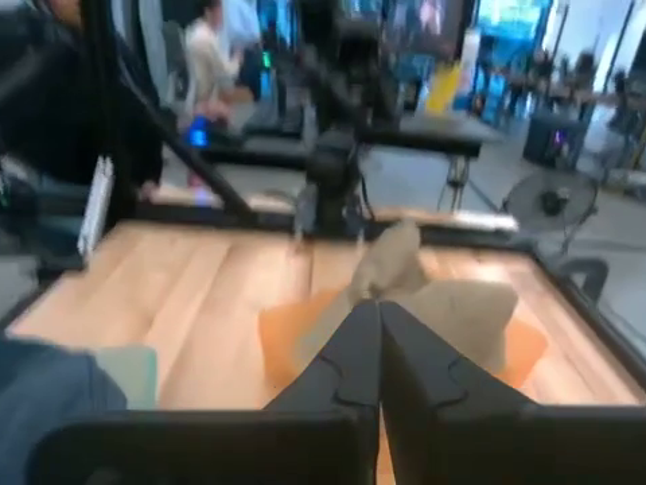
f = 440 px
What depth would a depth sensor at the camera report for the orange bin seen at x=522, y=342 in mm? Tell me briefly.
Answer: In this image, the depth of the orange bin seen at x=522, y=342 is roughly 436 millimetres.
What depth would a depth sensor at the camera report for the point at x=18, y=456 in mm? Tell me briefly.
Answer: In this image, the depth of the point at x=18, y=456 is roughly 267 millimetres.
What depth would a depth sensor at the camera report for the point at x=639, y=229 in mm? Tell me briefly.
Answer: In this image, the depth of the point at x=639, y=229 is roughly 3286 millimetres.
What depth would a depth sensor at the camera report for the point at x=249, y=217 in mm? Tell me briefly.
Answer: In this image, the depth of the point at x=249, y=217 is roughly 762 millimetres.
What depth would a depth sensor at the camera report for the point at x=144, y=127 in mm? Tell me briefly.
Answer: In this image, the depth of the point at x=144, y=127 is roughly 703 millimetres.
